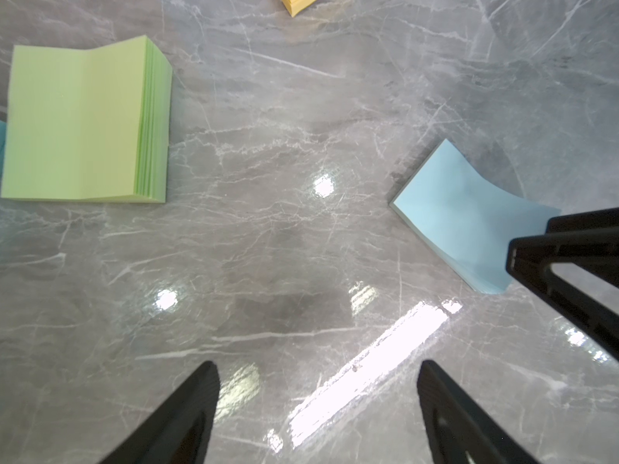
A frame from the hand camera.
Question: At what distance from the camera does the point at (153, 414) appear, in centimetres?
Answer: ~7.0 cm

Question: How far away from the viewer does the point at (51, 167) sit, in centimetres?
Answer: ~14.0 cm

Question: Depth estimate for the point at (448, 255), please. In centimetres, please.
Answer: ~15.3 cm

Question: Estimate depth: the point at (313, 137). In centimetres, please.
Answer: ~16.0 cm

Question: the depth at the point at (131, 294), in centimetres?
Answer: ~15.0 cm

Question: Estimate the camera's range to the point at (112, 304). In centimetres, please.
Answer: ~14.9 cm

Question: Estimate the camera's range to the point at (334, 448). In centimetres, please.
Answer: ~15.4 cm

